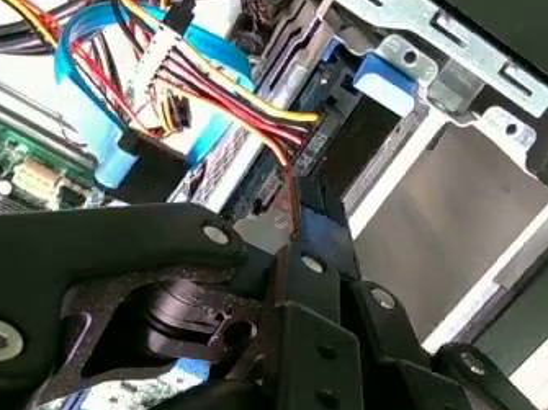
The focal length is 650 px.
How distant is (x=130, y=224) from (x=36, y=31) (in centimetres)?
17.3

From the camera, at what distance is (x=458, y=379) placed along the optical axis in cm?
11.6

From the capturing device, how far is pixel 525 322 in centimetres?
18.9

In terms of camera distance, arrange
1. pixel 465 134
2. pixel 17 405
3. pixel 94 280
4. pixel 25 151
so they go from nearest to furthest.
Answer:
pixel 17 405 < pixel 94 280 < pixel 465 134 < pixel 25 151

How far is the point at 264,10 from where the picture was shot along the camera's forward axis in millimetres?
281

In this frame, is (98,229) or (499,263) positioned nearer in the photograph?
(98,229)

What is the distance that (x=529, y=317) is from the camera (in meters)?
0.188

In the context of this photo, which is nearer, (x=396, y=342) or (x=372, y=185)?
(x=396, y=342)

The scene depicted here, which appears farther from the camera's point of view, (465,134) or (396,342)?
(465,134)

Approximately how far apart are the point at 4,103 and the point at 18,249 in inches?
10.48

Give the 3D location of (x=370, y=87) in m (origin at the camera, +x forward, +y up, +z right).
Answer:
(0.173, 0.030, 0.025)

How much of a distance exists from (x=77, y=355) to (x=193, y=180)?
172 mm

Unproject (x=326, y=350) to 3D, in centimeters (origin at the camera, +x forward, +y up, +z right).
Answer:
(9.4, -2.1, 0.8)

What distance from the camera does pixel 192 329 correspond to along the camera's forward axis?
111 mm

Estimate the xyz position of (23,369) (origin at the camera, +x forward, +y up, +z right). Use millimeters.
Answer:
(67, -18, -27)

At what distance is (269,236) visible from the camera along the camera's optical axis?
0.468 ft

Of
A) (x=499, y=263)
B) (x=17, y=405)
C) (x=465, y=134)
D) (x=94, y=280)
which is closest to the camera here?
(x=17, y=405)

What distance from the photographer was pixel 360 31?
0.593ft

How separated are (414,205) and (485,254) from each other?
9.0 centimetres

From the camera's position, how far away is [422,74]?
6.90 inches

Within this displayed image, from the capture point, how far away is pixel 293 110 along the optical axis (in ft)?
0.625

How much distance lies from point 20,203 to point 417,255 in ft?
0.652
